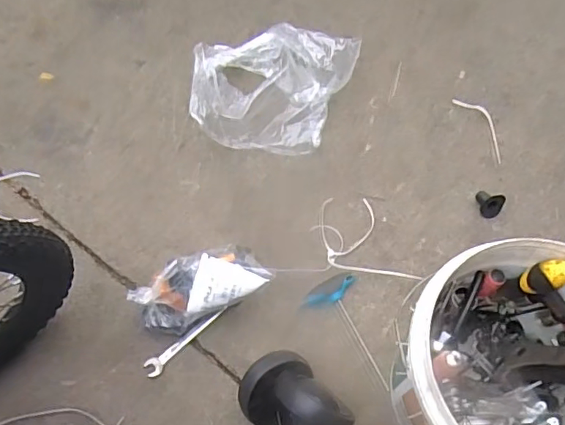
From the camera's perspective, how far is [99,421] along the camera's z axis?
73.8 cm

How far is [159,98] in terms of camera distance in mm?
991

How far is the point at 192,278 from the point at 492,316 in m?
0.434

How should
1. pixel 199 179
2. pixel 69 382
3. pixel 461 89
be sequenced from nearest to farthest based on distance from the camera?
pixel 69 382 → pixel 199 179 → pixel 461 89

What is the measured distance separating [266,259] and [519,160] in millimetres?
493

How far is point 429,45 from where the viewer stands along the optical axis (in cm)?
106.8

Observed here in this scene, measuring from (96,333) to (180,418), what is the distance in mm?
182

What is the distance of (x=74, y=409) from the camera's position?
75.0 cm

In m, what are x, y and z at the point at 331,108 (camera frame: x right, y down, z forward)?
(0.093, -0.194, 0.986)

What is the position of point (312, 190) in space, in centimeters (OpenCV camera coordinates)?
(5.1, -3.9, 91.1)

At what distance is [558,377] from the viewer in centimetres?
65.7

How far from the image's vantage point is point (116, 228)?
0.871m

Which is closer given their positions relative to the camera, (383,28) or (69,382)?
(69,382)

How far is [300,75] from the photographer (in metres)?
0.988

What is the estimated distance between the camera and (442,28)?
108.9cm

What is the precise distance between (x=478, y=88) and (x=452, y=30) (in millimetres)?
158

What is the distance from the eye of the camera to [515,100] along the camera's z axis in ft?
3.297

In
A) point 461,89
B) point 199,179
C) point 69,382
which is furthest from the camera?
point 461,89

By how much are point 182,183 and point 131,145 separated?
12.6cm

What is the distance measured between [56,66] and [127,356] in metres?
0.586

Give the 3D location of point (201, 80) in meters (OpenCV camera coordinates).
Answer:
(-0.145, -0.235, 0.940)

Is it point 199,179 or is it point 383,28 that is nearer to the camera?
point 199,179

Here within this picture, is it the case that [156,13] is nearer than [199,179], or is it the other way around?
[199,179]
